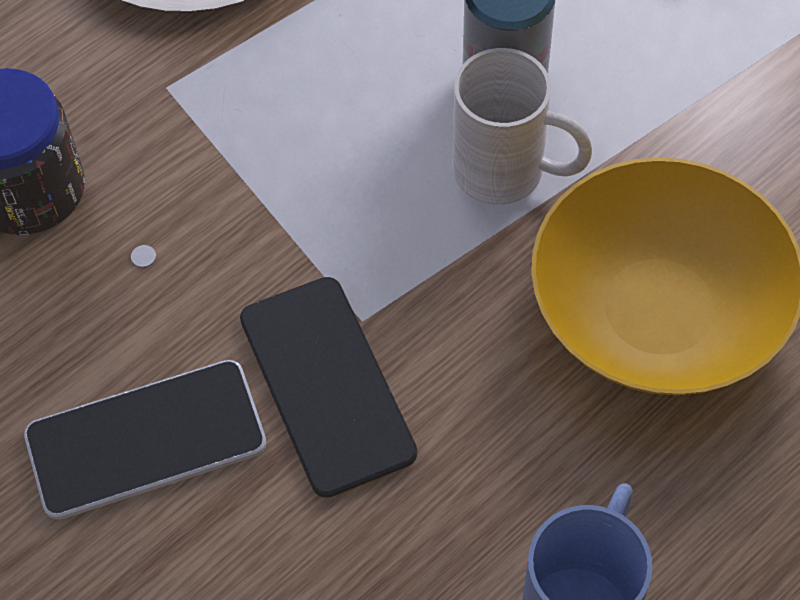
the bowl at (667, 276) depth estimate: 123 cm
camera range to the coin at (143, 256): 125 cm
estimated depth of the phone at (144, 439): 117 cm
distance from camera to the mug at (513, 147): 120 cm
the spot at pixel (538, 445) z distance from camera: 117 cm
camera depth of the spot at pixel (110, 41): 135 cm
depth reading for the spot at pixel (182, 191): 128 cm
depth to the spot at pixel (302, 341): 120 cm
